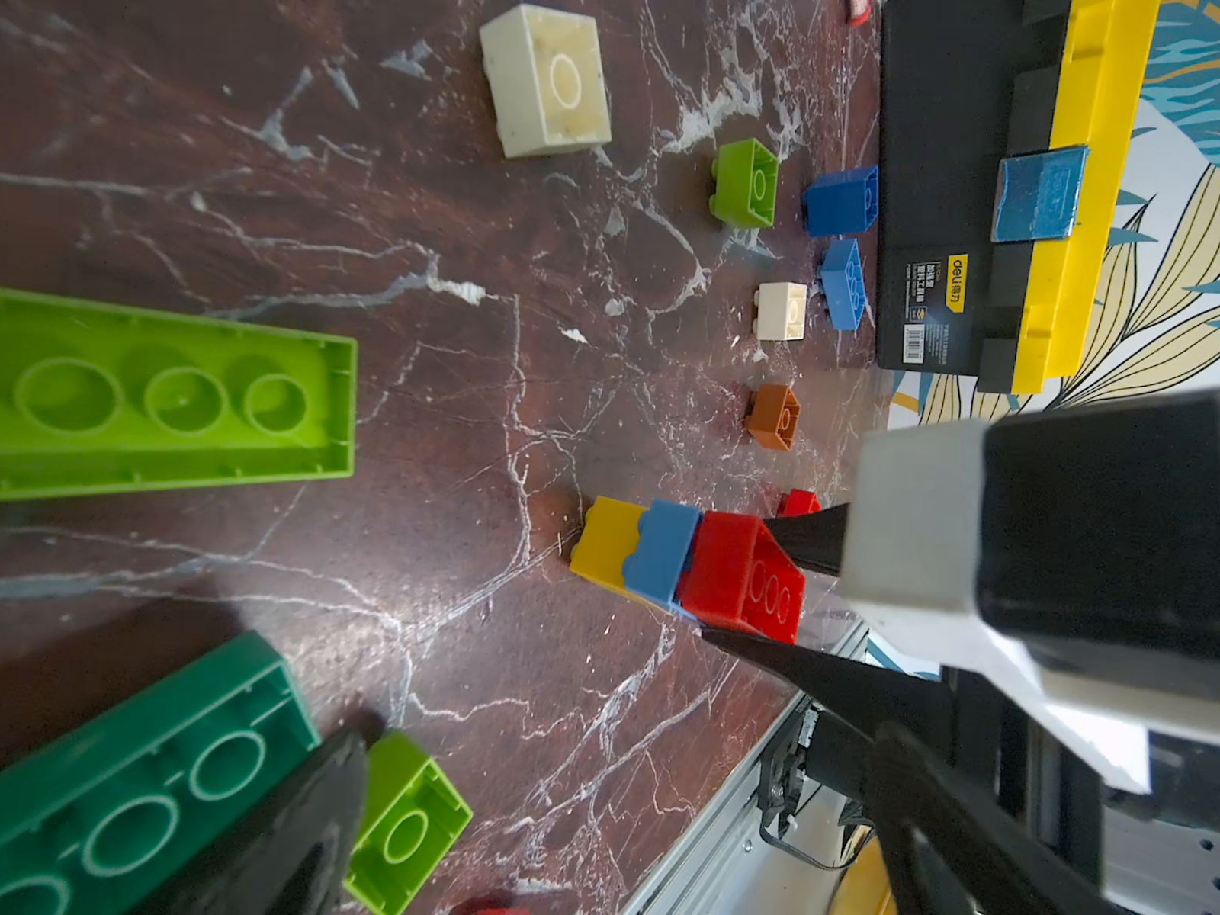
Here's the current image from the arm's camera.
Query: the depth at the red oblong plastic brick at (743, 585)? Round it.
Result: About 16 cm from the camera.
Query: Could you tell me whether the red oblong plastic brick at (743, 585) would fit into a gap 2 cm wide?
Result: No
